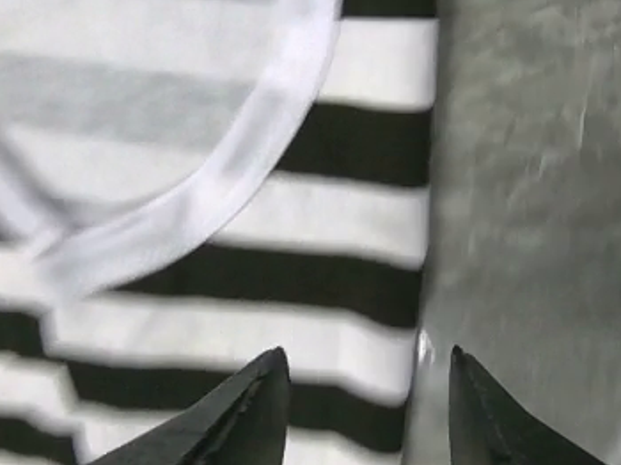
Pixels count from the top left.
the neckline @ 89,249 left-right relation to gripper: left
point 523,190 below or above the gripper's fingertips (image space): above
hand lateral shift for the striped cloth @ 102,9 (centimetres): 7.0 to the left
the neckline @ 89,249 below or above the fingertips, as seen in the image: above
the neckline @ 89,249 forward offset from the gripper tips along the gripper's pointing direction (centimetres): 5.4
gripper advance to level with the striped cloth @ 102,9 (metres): 0.086
